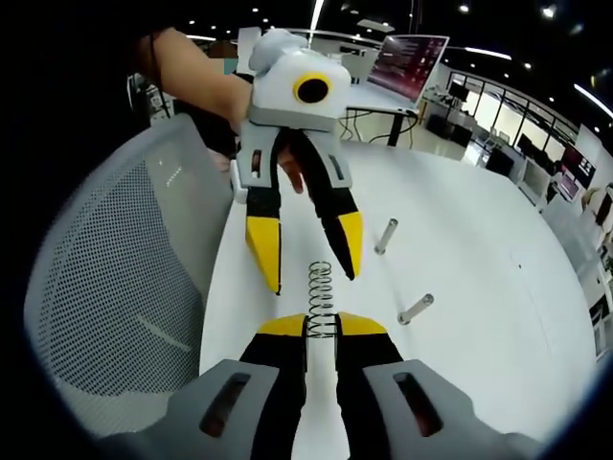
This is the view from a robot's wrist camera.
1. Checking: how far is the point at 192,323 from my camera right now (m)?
The point at 192,323 lies at roughly 0.190 m from the camera.
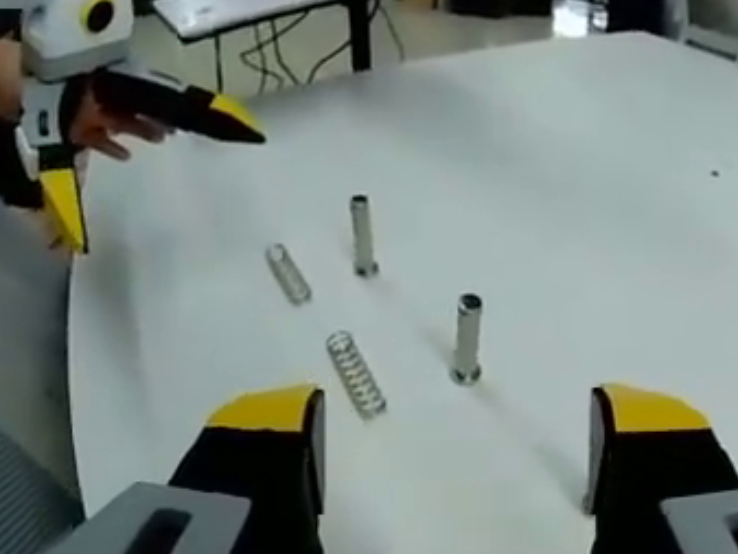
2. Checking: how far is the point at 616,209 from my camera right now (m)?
The point at 616,209 lies at roughly 0.351 m from the camera.
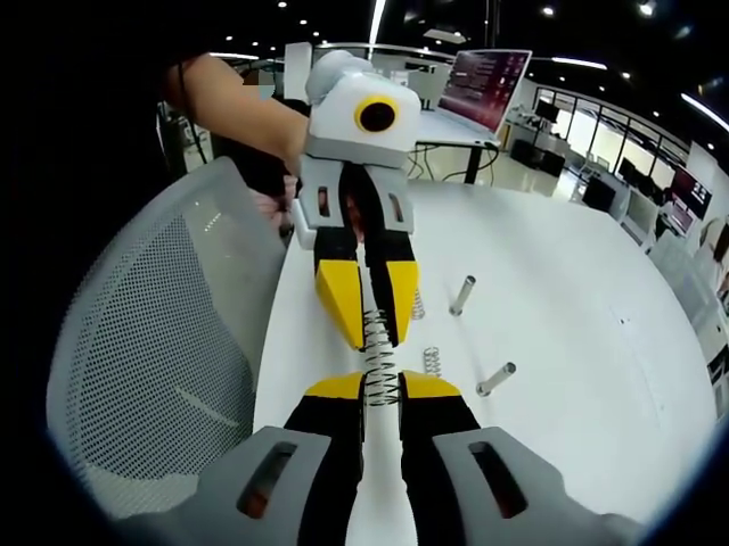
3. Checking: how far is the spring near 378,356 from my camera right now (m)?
The spring near 378,356 lies at roughly 0.119 m from the camera.
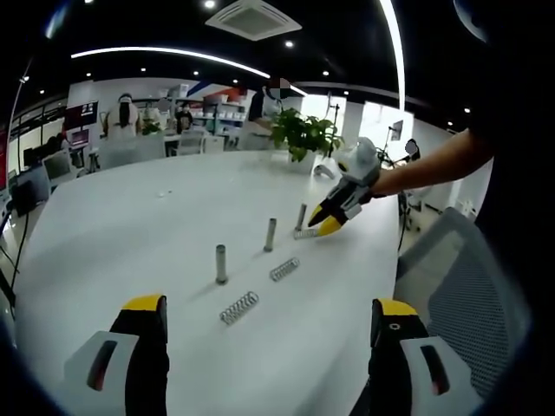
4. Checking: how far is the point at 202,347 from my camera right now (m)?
The point at 202,347 lies at roughly 0.138 m from the camera.
